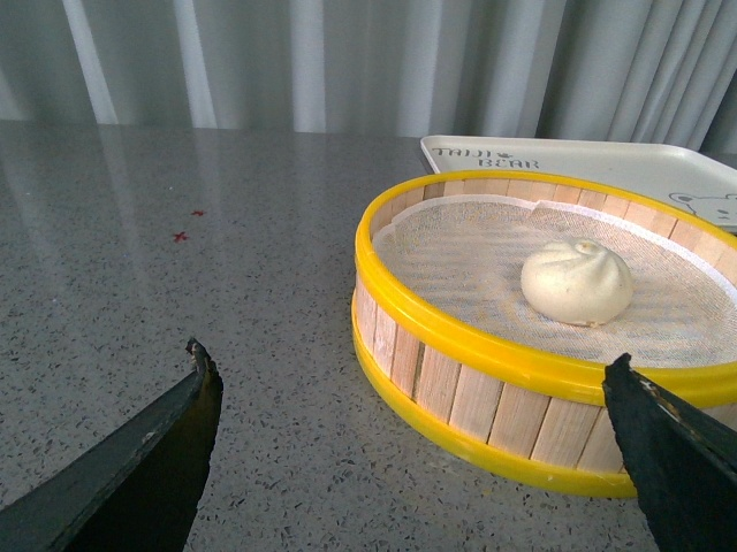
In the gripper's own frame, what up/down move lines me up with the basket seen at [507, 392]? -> Down: 2.3 inches.
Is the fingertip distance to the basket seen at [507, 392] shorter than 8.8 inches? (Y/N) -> Y.
